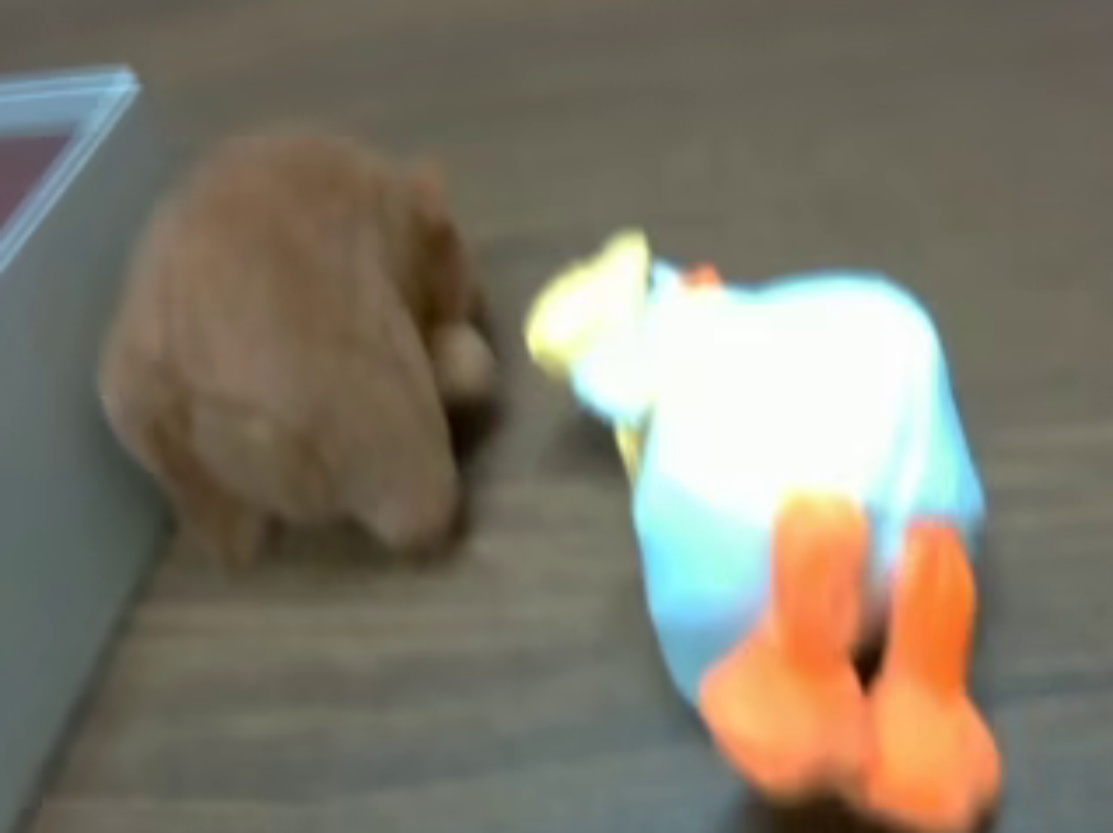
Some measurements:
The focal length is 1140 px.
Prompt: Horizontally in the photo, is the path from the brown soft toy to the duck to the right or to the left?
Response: right

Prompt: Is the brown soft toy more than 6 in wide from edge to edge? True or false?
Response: false

